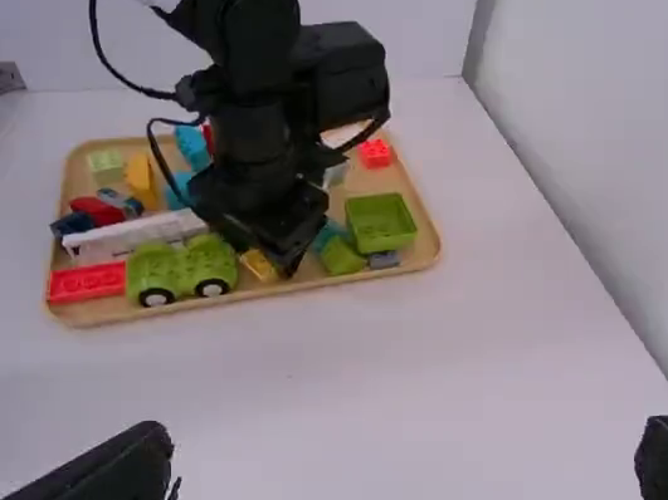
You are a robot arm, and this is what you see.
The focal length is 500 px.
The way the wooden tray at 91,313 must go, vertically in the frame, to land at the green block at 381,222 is up.
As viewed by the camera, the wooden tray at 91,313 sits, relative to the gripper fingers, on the left.
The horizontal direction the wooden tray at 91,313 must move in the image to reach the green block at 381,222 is right.
